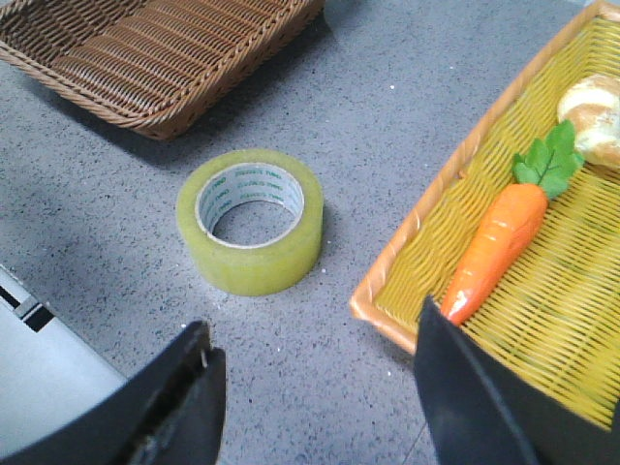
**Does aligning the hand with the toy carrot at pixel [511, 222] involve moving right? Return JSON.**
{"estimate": true}

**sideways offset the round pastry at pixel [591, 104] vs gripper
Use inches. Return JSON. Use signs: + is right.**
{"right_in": 9.0}

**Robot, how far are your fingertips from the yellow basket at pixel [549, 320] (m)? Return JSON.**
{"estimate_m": 0.286}

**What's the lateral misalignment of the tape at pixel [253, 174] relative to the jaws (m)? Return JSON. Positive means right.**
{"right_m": -0.049}

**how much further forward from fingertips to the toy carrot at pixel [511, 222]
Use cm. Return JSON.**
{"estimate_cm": 23.1}

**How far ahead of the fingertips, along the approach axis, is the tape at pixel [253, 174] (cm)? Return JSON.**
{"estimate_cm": 28.1}

